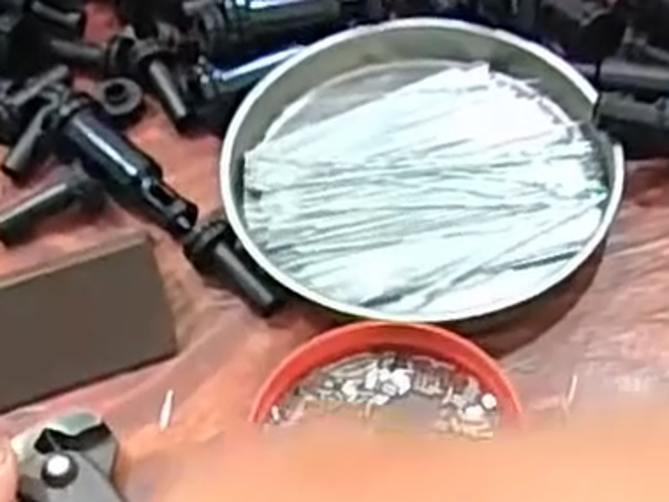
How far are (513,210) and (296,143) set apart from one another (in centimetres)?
8.4

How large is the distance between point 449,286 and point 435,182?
45mm

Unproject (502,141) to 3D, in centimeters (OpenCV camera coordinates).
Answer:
(6.1, -4.0, 42.6)

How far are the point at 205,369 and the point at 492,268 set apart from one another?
10.1cm

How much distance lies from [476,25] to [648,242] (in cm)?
11.0

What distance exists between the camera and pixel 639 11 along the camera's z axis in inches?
17.25

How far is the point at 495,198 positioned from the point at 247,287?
93mm

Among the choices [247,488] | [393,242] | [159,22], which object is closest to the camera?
[247,488]

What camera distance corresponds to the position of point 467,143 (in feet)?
1.402

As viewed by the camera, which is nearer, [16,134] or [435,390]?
[435,390]

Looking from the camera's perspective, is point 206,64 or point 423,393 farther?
point 206,64

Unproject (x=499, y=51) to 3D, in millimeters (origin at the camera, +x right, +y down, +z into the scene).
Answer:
(63, -76, 447)

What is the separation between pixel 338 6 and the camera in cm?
44.6

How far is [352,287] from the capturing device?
389 mm

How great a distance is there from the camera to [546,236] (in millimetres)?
395

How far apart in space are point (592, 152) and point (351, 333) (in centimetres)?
11.9

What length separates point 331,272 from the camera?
1.287 ft

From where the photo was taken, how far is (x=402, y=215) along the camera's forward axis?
40.6cm

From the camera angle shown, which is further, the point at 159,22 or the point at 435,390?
the point at 159,22

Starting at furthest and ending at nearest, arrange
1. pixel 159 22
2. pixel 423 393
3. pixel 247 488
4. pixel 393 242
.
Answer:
pixel 159 22 > pixel 393 242 > pixel 423 393 > pixel 247 488

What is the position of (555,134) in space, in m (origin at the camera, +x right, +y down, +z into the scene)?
(0.080, -0.042, 0.424)

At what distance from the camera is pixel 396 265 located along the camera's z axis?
39.4cm

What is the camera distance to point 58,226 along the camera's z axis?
16.57 inches
